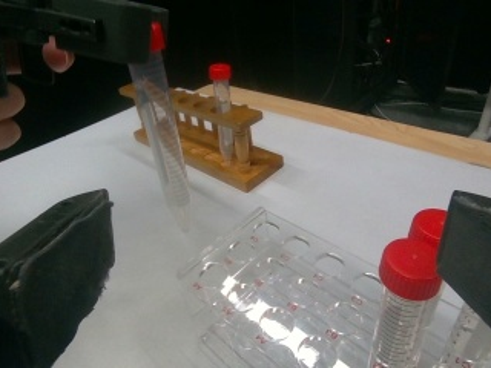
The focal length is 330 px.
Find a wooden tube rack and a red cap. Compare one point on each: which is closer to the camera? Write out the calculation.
Wooden tube rack: pixel (255, 164), depth: about 39.3 cm
Red cap: pixel (408, 276), depth: about 11.3 cm
Depths: 11.3 < 39.3
Closer: red cap
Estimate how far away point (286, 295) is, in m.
0.18
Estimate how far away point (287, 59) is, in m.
1.57
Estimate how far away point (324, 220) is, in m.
0.32
